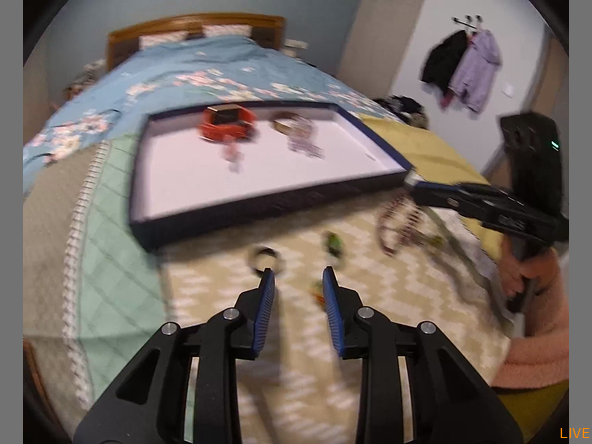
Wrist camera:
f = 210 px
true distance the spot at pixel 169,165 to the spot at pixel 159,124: 0.085 m
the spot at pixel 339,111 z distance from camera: 0.318 m
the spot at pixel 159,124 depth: 0.207 m
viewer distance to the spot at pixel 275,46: 1.618 m
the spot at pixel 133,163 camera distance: 0.135 m
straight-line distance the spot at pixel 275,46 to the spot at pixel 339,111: 2.087 m
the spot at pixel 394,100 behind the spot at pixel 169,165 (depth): 1.256 m
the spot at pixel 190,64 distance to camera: 0.709 m
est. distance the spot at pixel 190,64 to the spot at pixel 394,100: 1.542 m
